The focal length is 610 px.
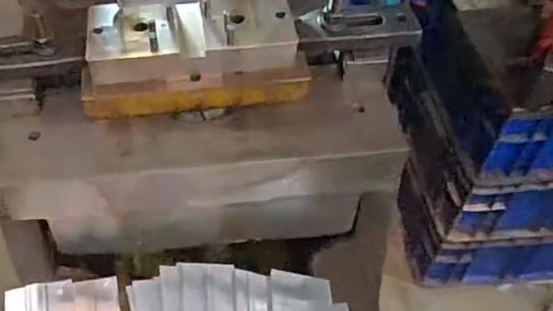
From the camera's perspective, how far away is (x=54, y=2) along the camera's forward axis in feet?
2.107

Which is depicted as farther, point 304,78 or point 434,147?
point 434,147

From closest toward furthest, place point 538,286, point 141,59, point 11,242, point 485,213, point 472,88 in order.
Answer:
point 141,59 → point 11,242 → point 472,88 → point 485,213 → point 538,286

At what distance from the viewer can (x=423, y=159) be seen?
3.650 ft

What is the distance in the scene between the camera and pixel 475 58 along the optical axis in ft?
2.990

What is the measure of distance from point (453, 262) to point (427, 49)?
38.8 centimetres

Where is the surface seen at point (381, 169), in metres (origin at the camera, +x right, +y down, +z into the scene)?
(0.093, 0.011, 0.581)

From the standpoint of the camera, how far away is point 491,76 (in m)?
0.865

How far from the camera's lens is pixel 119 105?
0.538m

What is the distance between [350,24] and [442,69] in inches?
18.63

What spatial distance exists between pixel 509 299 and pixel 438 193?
0.271 metres

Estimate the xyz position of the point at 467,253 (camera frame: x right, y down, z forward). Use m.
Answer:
(0.332, 0.171, 1.171)

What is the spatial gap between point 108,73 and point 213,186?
5.35 inches

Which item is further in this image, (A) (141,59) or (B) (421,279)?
(B) (421,279)

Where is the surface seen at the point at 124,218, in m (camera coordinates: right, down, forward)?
(-0.154, 0.064, 0.611)

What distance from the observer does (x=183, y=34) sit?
54.6cm

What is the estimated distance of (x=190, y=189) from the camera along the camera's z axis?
53.1 centimetres

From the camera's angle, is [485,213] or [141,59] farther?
[485,213]

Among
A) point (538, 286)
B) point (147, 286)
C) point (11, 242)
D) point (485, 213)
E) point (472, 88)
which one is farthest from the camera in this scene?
point (538, 286)

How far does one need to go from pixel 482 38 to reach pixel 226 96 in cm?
49.6

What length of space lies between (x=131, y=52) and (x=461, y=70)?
23.25 inches

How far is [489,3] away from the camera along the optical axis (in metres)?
0.947

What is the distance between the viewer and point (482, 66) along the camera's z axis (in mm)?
897
